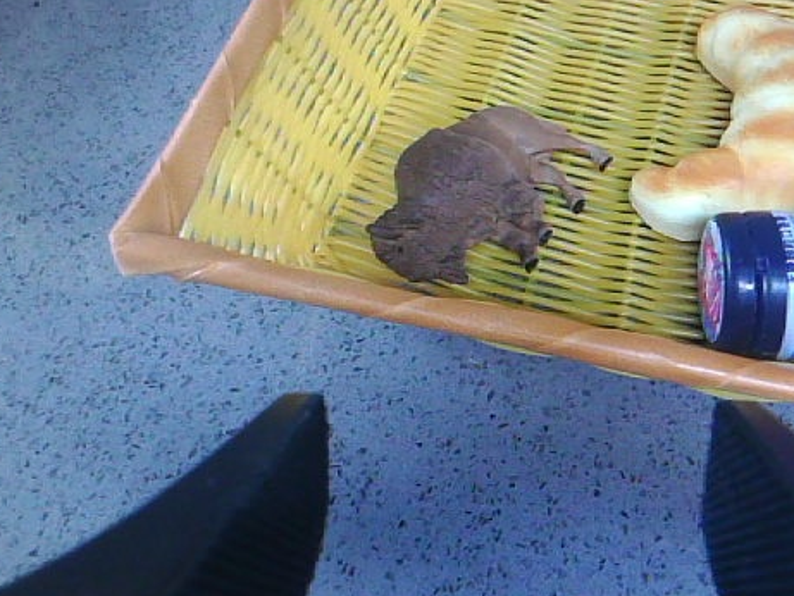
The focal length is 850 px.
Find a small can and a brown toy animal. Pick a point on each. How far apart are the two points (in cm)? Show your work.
Small can: pixel (791, 285), depth ≈ 25.6 cm
Brown toy animal: pixel (469, 176), depth ≈ 28.8 cm
Difference in the image plane ≈ 10.5 cm
Depth difference = 28.8 - 25.6 = 3.2 cm
Straight-line distance = √(difference in the image plane² + depth difference²) = √(10.5² + 3.2²) = 11.0 cm
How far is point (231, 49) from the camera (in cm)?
26.7
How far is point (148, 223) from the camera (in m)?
0.230
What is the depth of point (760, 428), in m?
0.104
